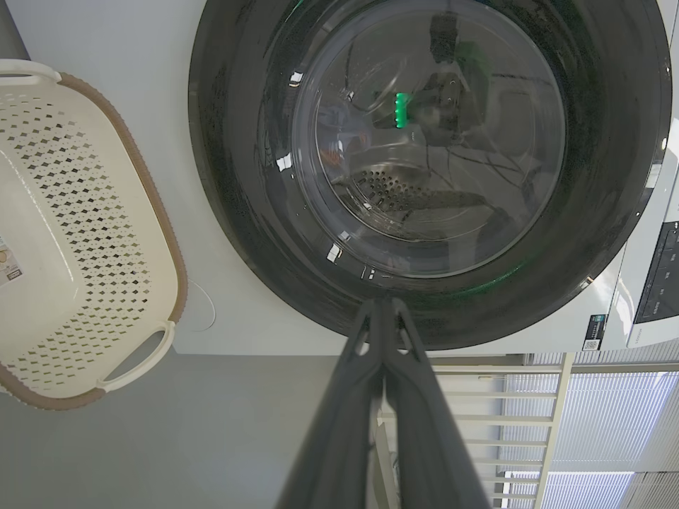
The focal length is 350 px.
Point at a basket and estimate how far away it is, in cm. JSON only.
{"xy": [54, 233], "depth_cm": 39.2}
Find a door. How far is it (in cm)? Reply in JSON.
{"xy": [605, 177], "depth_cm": 32.5}
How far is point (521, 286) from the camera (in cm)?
38.5
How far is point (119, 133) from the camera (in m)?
0.354
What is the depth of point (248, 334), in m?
0.505
